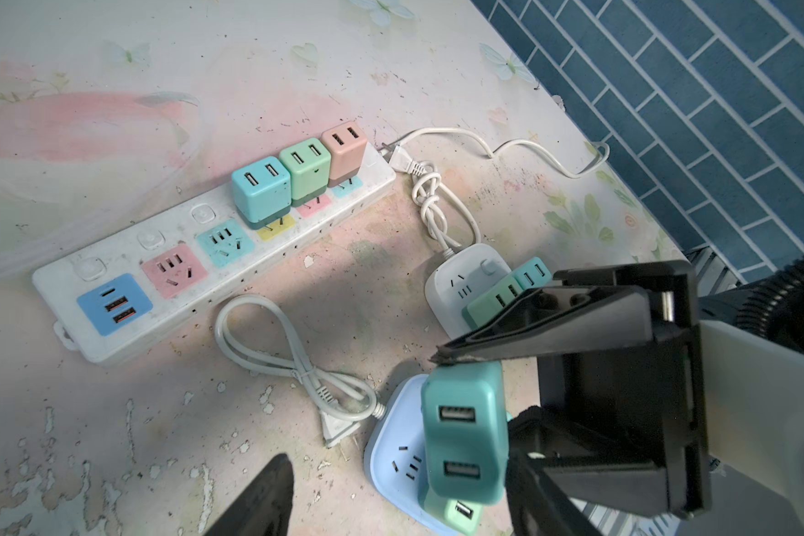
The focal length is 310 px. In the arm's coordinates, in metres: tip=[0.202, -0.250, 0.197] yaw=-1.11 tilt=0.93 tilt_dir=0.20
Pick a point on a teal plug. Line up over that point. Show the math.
Teal plug: pixel (465, 429)
Going straight down, the gripper lands at: (329, 439)
Offset right in the picture ≈ 0.025 m
Offset up in the picture ≈ 0.006 m
Picture right, in the arm's axes = (cos(yaw), sin(yaw)) = (cos(-1.11), sin(-1.11)) = (0.445, -0.896)
Picture up, in the arm's axes = (-sin(yaw), cos(yaw)) = (0.896, 0.445)
Move = offset right × picture right + offset up × picture up = 0.025 × (0.445, -0.896) + 0.006 × (0.896, 0.445) = (0.017, -0.020) m
Target = tip + move = (0.202, -0.250) + (0.017, -0.020) = (0.219, -0.270) m
Length of the move = √(0.017² + (-0.020)²) = 0.026 m
Lined up already (within 0.02 m)? 0.026 ≥ 0.02, so no
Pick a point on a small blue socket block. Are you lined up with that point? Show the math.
Small blue socket block: pixel (388, 443)
Going straight down, the gripper lands at: (329, 439)
Offset right in the picture ≈ 0.045 m
Offset up in the picture ≈ -0.003 m
Picture right, in the arm's axes = (cos(yaw), sin(yaw)) = (cos(-1.11), sin(-1.11)) = (0.445, -0.896)
Picture up, in the arm's axes = (-sin(yaw), cos(yaw)) = (0.896, 0.445)
Move = offset right × picture right + offset up × picture up = 0.045 × (0.445, -0.896) + (-0.003) × (0.896, 0.445) = (0.017, -0.042) m
Target = tip + move = (0.202, -0.250) + (0.017, -0.042) = (0.219, -0.292) m
Length of the move = √(0.017² + (-0.042)²) = 0.045 m
Lined up (within 0.02 m)? 0.045 ≥ 0.02, so no
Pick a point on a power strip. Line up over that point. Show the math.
Power strip: pixel (57, 291)
Going straight down, the gripper lands at: (329, 439)
Offset right in the picture ≈ -0.196 m
Offset up in the picture ≈ 0.091 m
Picture right, in the arm's axes = (cos(yaw), sin(yaw)) = (cos(-1.11), sin(-1.11)) = (0.445, -0.896)
Picture up, in the arm's axes = (-sin(yaw), cos(yaw)) = (0.896, 0.445)
Move = offset right × picture right + offset up × picture up = -0.196 × (0.445, -0.896) + 0.091 × (0.896, 0.445) = (-0.006, 0.216) m
Target = tip + move = (0.202, -0.250) + (-0.006, 0.216) = (0.196, -0.034) m
Length of the move = √((-0.006)² + 0.216²) = 0.216 m
Lined up already (within 0.02 m)? 0.216 ≥ 0.02, so no
